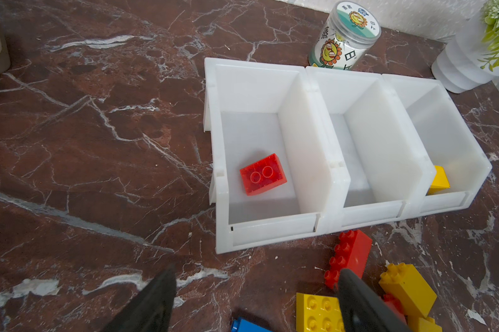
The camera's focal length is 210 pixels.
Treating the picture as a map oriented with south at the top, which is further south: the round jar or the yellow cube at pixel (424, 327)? the round jar
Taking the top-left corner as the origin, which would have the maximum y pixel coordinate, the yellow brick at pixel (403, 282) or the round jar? the yellow brick
